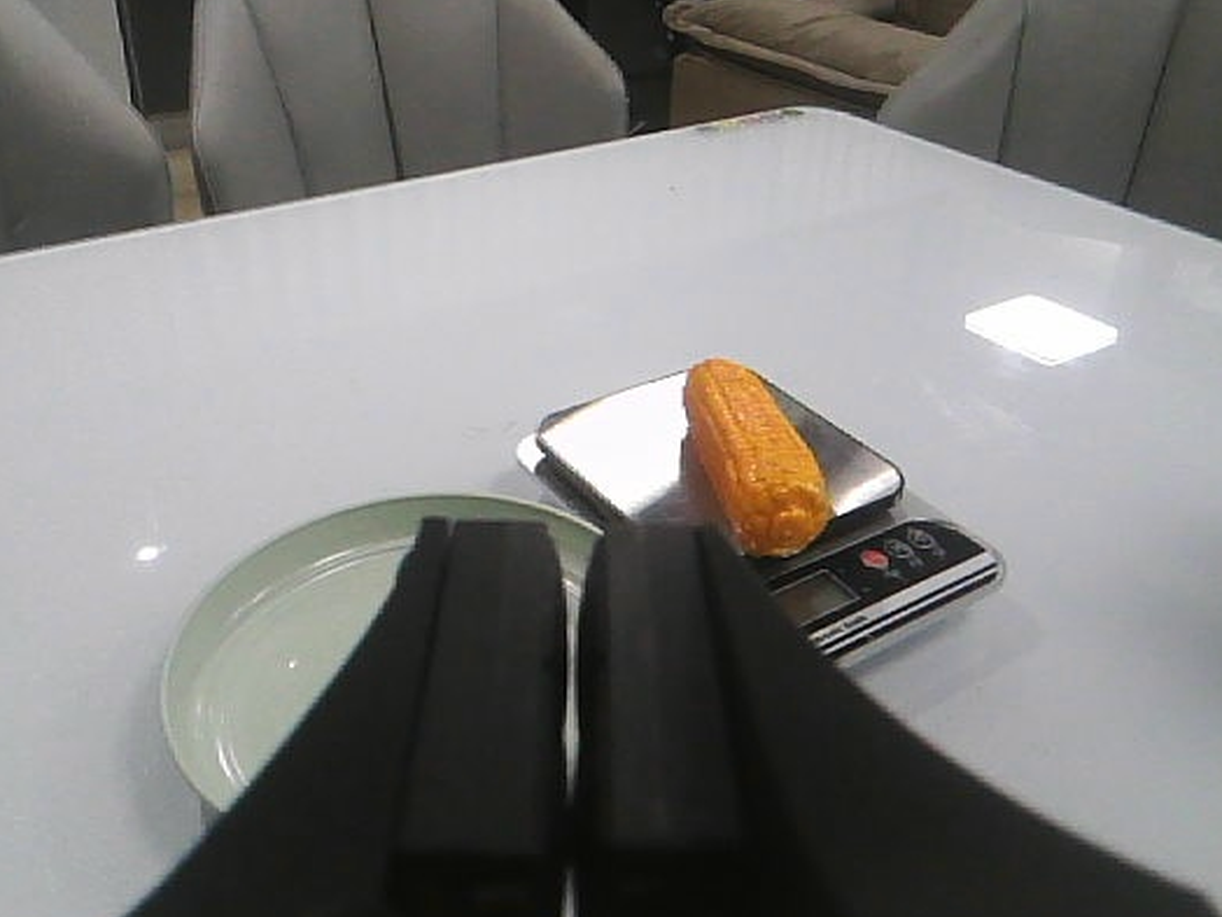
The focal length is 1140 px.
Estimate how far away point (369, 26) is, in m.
1.264
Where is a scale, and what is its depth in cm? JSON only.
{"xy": [892, 563], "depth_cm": 50.3}
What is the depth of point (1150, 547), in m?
0.552
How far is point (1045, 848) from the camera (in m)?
0.067
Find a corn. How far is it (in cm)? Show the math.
Pixel: (763, 470)
Endpoints: (707, 478), (798, 432)
Size in pixels = √((798 - 707)² + (478 - 432)²) = 102 px
Real size ≈ 4.4 cm
Distance = focal length · real size / size in pixels = 1140 · 4.4 / 102 = 49.2 cm
